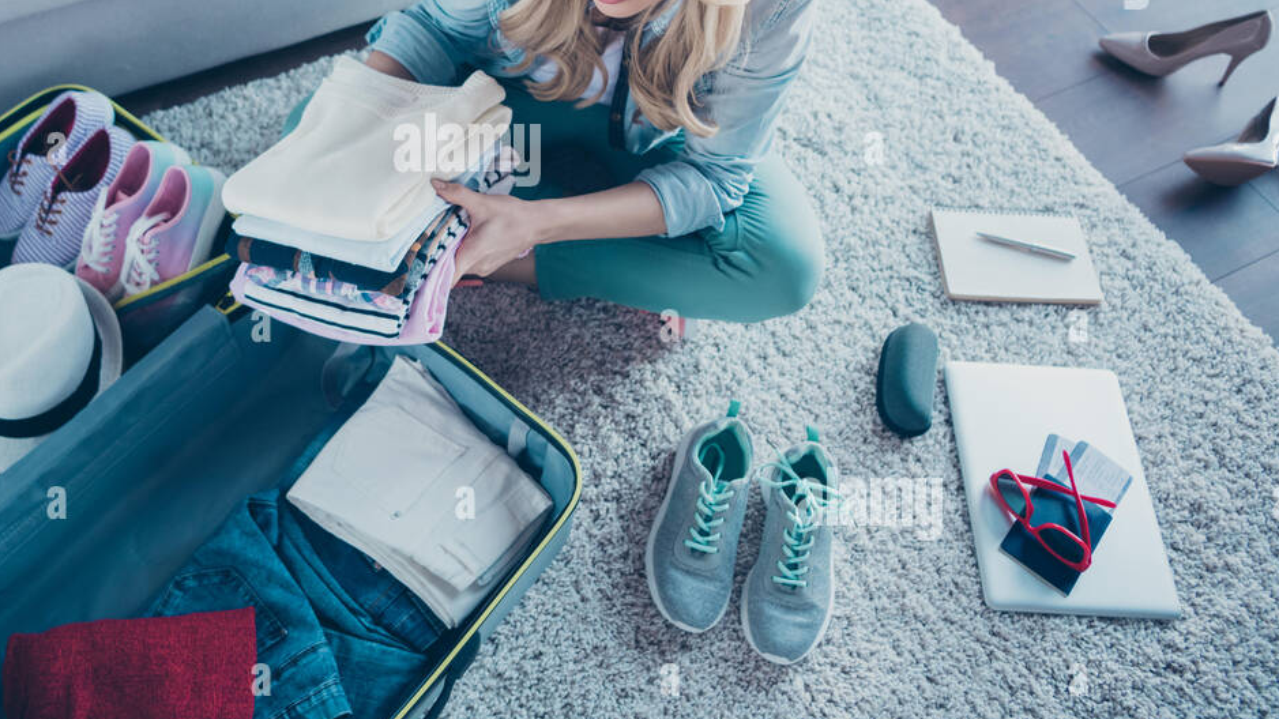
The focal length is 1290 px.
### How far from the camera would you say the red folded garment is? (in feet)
3.5

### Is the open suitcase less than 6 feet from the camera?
Yes.

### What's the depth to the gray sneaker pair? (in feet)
4.2

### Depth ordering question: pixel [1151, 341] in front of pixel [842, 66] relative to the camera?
Yes.

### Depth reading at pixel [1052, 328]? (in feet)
4.8

